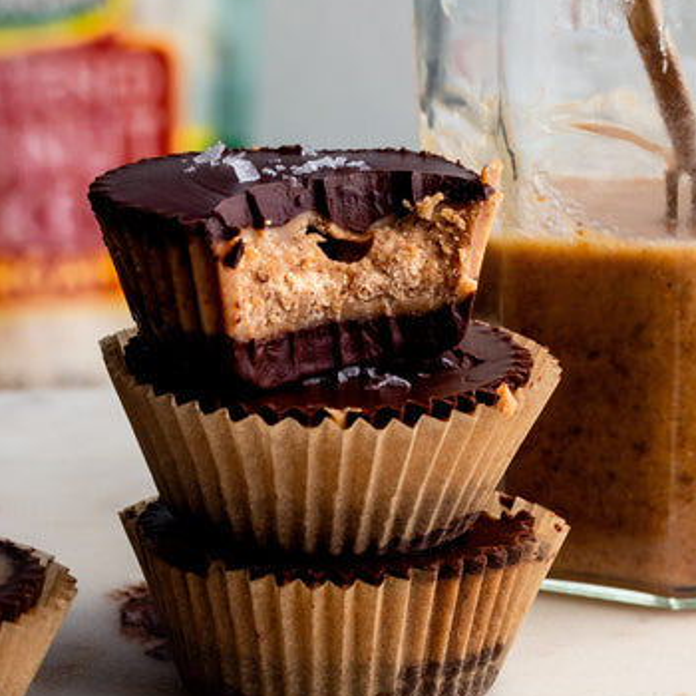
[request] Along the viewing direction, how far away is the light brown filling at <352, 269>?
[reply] 46.1 centimeters
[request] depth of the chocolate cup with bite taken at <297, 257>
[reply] 45.4 centimeters
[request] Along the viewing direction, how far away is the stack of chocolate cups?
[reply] 44.7 centimeters
